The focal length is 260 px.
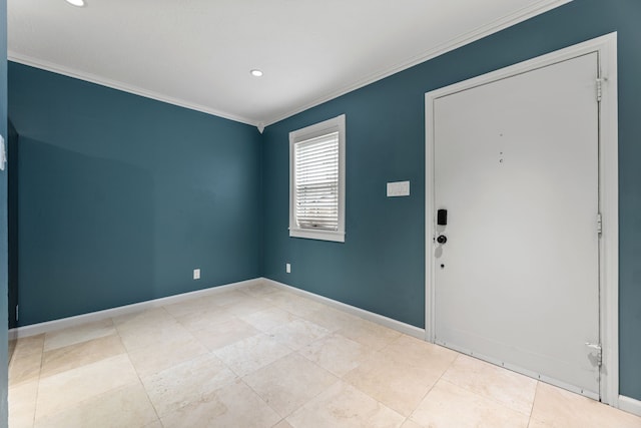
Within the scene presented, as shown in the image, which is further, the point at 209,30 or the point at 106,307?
the point at 106,307

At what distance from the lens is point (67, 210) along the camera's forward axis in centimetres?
269

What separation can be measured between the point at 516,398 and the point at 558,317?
0.60 m

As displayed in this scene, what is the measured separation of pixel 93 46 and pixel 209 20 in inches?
47.1

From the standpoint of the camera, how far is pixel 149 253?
321 centimetres

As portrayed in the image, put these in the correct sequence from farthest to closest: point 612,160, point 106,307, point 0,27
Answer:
point 106,307
point 612,160
point 0,27

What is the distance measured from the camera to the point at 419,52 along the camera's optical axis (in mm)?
2375

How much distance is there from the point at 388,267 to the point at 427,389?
1124 mm

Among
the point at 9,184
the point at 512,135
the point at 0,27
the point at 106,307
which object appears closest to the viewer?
the point at 0,27

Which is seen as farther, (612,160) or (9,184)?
(9,184)

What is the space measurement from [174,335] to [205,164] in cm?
221

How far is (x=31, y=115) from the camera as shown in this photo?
8.27ft

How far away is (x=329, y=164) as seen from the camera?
335 cm

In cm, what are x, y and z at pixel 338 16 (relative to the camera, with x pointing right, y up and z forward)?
(13, 146, 194)

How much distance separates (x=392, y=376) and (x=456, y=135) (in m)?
1.95

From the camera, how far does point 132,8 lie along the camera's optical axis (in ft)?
6.16

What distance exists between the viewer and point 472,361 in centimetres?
207

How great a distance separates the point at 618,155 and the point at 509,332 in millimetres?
1343

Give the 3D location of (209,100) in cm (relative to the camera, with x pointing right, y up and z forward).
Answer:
(-145, 148, 344)

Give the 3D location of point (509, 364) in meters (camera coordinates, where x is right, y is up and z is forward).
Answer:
(1.41, -1.12, 1.96)

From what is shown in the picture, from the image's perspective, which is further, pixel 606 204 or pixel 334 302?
pixel 334 302

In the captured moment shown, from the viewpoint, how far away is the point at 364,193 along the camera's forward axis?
2916 millimetres

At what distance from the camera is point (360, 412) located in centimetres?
154
